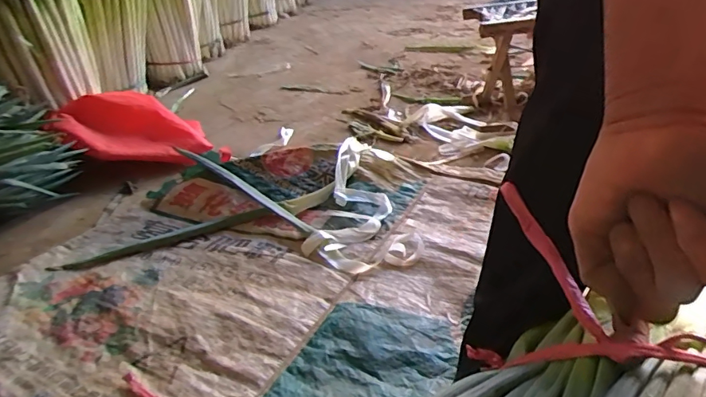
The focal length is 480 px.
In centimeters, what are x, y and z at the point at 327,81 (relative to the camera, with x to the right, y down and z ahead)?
(-8.3, -38.8, 158.7)

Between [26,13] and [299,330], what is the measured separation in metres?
0.95

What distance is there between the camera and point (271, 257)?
776 mm

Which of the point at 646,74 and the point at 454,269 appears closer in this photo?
the point at 646,74

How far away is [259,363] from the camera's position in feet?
1.95

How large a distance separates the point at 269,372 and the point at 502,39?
82.6 centimetres

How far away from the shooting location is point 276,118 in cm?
131.9

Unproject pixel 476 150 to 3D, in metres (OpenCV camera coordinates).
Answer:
(0.271, -0.106, 1.045)

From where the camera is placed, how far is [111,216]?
0.92 meters

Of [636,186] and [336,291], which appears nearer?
[636,186]

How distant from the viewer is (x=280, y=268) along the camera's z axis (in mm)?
756

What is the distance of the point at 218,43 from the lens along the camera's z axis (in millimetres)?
1971

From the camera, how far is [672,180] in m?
0.23

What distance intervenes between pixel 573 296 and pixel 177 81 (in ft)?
5.46

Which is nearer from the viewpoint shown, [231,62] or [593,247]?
[593,247]

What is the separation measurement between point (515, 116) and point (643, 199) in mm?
901

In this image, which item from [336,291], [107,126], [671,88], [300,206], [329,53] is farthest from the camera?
[329,53]

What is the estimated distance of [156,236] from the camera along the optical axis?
2.768ft

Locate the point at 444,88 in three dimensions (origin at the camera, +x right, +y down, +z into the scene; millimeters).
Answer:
(268, -324, 1403)

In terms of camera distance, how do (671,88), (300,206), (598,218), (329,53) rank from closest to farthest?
(671,88) → (598,218) → (300,206) → (329,53)

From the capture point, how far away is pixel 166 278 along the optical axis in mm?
758

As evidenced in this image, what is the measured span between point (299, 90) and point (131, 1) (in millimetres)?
548

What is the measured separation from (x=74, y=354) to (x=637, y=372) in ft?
2.15
